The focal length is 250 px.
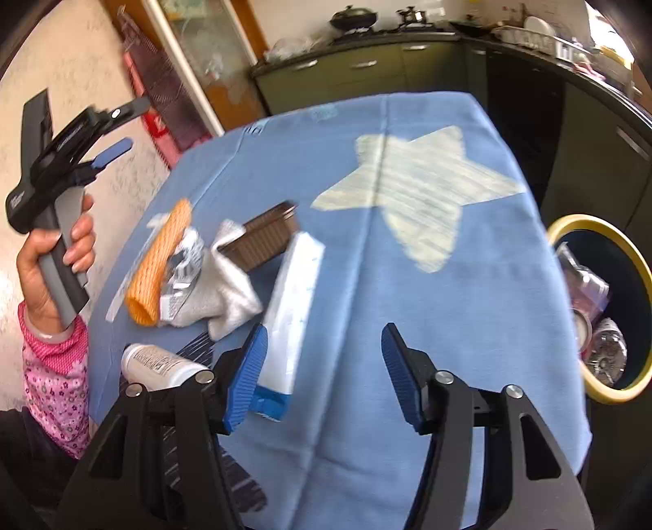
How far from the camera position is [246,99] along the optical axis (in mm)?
1139

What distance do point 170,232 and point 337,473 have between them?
0.824 feet

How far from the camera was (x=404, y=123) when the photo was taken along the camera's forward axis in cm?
30.0

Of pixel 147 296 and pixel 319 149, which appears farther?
pixel 319 149

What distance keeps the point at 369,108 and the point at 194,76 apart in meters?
0.868

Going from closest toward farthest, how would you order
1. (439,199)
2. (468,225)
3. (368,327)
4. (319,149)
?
(368,327)
(468,225)
(439,199)
(319,149)

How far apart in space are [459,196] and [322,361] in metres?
0.183

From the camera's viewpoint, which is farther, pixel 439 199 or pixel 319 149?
pixel 319 149

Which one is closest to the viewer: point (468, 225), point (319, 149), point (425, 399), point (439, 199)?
point (425, 399)

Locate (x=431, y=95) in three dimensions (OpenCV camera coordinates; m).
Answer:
(0.175, -0.278, 0.309)

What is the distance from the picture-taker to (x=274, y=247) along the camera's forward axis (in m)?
0.177

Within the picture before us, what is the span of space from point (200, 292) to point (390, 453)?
0.597ft

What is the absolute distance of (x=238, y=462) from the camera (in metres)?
0.121

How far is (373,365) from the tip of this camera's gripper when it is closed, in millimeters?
39

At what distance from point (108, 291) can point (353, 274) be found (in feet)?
1.293

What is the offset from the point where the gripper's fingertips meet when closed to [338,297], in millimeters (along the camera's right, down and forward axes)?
(9, -15, 48)

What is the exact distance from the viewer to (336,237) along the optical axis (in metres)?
0.212

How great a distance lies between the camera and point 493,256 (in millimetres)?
155

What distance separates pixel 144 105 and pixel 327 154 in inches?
9.07

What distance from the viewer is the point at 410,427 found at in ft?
0.369

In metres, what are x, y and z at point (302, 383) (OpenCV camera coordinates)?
(-0.013, 0.074, 0.147)

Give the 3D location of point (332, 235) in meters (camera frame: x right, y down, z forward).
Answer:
(0.008, -0.027, 0.215)

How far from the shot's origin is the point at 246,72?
44.03 inches

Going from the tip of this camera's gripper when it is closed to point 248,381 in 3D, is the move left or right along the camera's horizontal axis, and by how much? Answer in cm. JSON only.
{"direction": "left", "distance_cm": 2.9}

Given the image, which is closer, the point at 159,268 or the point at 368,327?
the point at 368,327

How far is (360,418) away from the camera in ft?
0.408

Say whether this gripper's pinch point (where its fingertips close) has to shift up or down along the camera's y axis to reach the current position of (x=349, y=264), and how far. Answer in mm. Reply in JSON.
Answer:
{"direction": "up", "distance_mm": 38}
